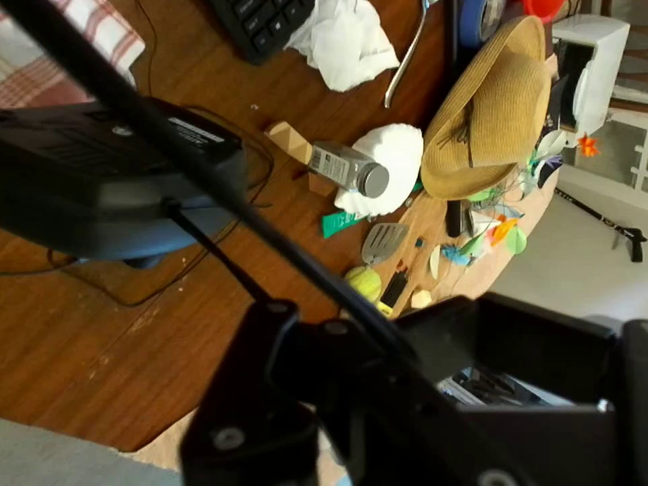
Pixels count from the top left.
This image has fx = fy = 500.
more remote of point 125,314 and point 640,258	Point 640,258.
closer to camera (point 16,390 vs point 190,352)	Point 16,390.
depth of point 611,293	1964 mm.
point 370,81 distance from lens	669 mm.
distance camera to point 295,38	551 mm.
